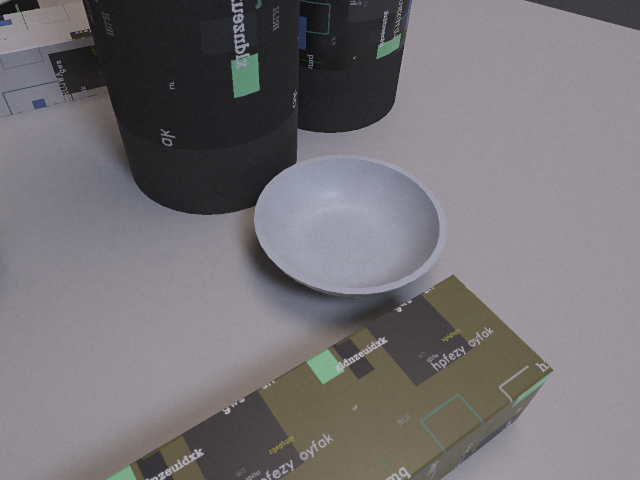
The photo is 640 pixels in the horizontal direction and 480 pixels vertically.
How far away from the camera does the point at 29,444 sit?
0.189 metres

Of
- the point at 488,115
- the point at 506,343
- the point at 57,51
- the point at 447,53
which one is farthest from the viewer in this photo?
the point at 447,53

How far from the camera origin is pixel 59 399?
0.200m

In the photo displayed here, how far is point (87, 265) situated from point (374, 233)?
0.130m

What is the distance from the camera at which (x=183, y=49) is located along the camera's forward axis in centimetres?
20.0

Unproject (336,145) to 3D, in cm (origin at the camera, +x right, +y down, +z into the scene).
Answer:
(0.9, -5.3, 30.5)

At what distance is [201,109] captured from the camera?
0.723ft

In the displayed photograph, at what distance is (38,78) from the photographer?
0.996 feet

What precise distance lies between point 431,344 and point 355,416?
36mm

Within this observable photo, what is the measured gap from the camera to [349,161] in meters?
0.264

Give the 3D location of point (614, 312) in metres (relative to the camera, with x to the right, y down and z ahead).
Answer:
(0.128, 0.031, 0.237)

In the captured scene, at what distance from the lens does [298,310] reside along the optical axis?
0.231m

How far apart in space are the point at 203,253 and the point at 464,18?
0.288 metres

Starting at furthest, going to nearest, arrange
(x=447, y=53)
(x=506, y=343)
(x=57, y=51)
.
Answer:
(x=447, y=53) > (x=57, y=51) > (x=506, y=343)

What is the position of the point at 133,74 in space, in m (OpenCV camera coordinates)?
(-0.073, -0.065, 0.213)

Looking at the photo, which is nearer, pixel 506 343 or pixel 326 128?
pixel 506 343

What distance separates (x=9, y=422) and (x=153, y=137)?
12.2cm

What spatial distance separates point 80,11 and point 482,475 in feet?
1.044

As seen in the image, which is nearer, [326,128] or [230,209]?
[230,209]

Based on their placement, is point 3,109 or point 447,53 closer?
point 3,109

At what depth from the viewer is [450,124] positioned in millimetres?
323

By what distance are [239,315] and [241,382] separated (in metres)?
0.030

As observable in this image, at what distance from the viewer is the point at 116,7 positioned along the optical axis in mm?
194
